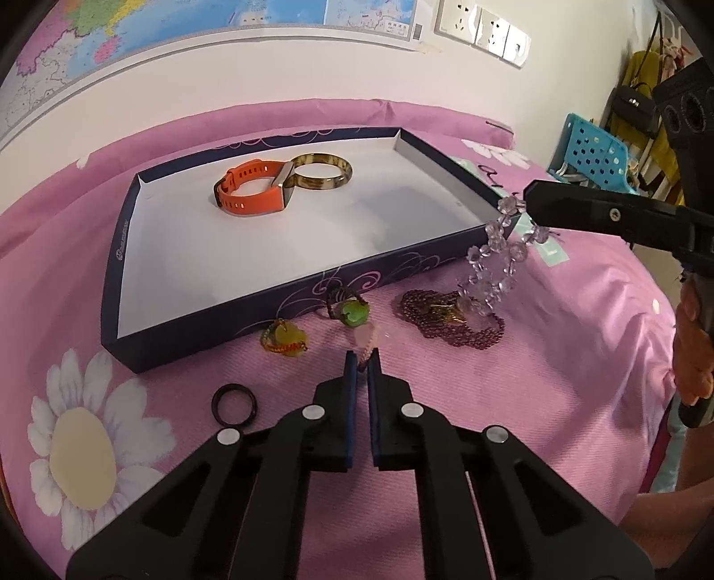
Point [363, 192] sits 8.9 inches from the camera.
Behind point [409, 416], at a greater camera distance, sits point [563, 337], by 3.3 inches.
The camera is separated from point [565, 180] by 24.8 inches.
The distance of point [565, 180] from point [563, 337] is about 30.7 inches.
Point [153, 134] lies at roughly 8.7 inches from the camera.
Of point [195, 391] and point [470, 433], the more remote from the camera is point [195, 391].
